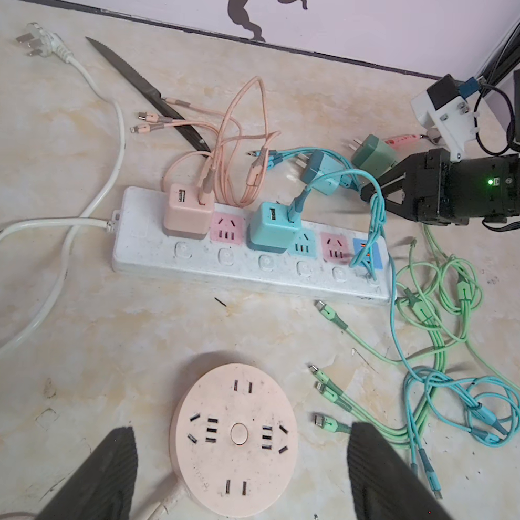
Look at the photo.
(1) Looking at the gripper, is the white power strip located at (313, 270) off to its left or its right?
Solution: Right.
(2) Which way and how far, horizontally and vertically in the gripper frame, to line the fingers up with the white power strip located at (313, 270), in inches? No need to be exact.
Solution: Right: 3 in / down: 4 in.
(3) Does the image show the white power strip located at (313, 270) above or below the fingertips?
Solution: Above.
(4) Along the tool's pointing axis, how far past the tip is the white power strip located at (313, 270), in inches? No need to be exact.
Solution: 10 in.
